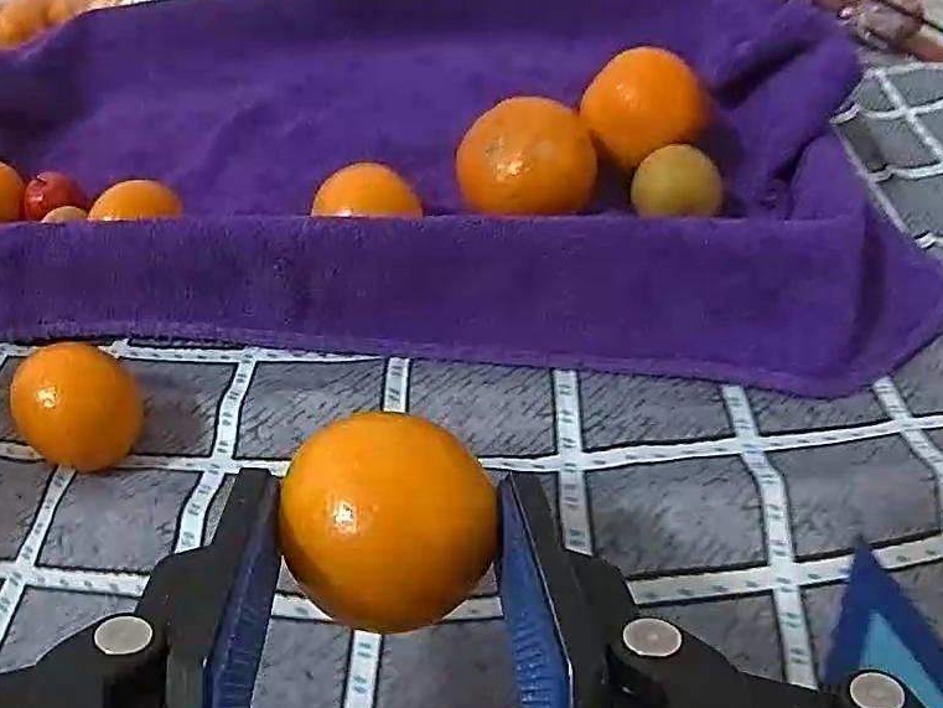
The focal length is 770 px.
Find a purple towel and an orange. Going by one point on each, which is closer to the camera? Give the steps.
Purple towel: pixel (238, 101), depth ≈ 33.0 cm
Orange: pixel (383, 508), depth ≈ 10.4 cm
Comparison: 10.4 < 33.0
Closer: orange
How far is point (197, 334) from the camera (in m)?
0.21
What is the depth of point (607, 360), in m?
0.18
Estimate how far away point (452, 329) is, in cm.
19.2
